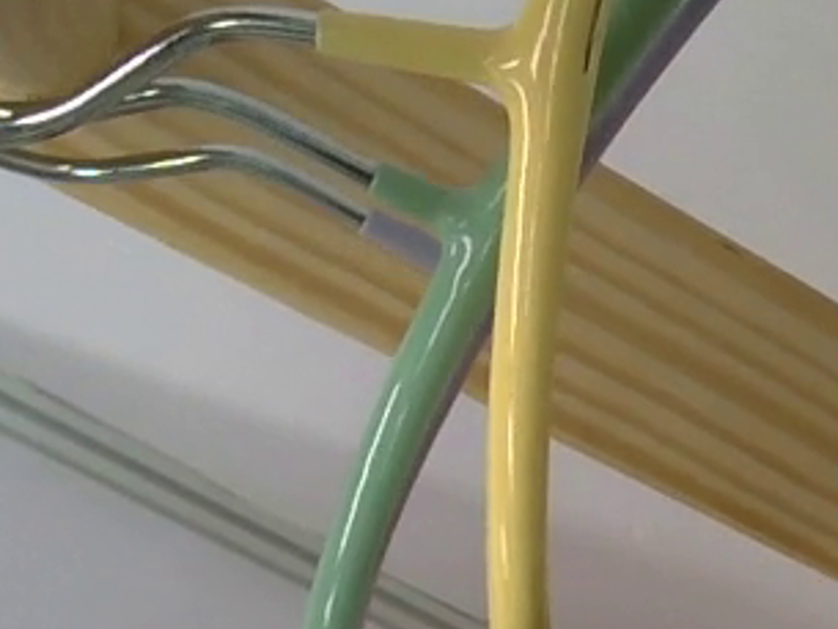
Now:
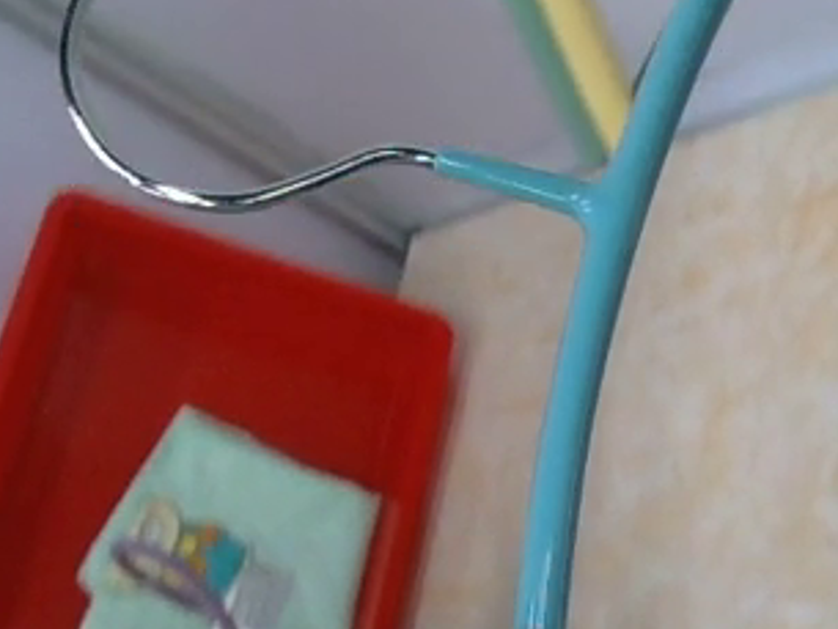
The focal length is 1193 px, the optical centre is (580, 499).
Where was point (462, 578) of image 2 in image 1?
out of view
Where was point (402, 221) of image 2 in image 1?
out of view
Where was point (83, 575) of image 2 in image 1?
out of view
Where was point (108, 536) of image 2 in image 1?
out of view
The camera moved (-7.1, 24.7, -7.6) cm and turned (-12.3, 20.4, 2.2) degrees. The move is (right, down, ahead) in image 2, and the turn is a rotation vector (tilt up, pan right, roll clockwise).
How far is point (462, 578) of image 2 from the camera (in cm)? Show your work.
Same point in image 1: out of view, so can't triangulate
Depth by eye ≈ 83.0 cm
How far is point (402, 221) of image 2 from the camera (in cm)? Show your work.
Same point in image 1: out of view, so can't triangulate
Depth by eye ≈ 103.7 cm
